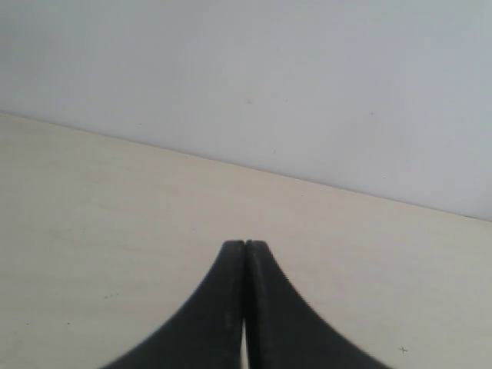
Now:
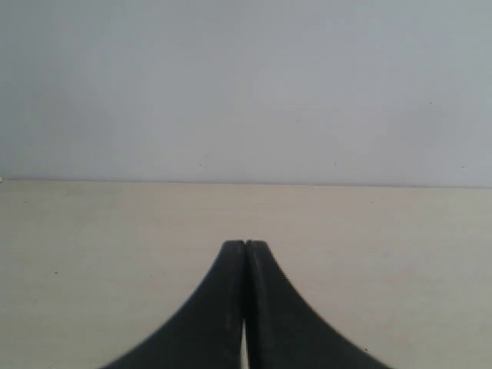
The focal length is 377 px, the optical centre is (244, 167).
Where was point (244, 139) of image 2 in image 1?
[190, 107]
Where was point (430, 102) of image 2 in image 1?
[371, 112]
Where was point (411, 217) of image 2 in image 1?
[332, 214]
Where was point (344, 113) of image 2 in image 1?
[293, 104]
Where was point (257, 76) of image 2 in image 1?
[218, 46]
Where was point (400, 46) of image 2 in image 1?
[357, 52]
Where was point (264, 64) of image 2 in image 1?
[227, 36]
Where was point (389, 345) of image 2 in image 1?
hidden
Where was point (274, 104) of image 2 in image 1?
[229, 79]
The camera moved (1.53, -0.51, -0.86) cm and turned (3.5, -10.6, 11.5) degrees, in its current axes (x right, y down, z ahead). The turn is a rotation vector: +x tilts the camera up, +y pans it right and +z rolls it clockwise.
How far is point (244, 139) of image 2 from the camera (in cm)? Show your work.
Same point in image 1: (190, 107)
Lens distortion: small
With the camera's turn undone = (190, 107) rotated by (-3.5, 10.6, -11.5) degrees = (251, 136)
Parallax in x = 251 − 244 = 7 px, too small to triangulate
Estimated depth ≈ 68.6 cm
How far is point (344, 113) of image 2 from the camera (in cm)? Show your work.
Same point in image 1: (293, 104)
Lens distortion: small
With the camera's turn undone = (293, 104) rotated by (-3.5, 10.6, -11.5) degrees = (353, 110)
Parallax in x = 353 − 344 = 9 px, too small to triangulate
Estimated depth ≈ 66.9 cm
